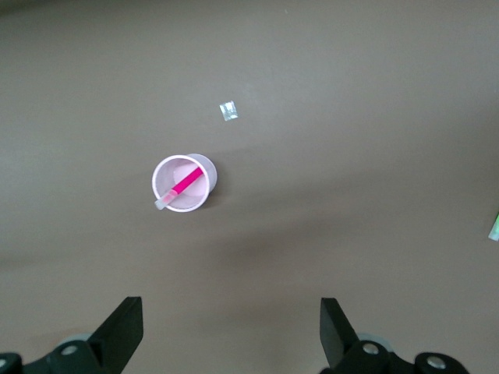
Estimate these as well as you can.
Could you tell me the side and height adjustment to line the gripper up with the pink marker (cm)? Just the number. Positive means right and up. -12.7, +1.7
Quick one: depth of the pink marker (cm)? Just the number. 46.9
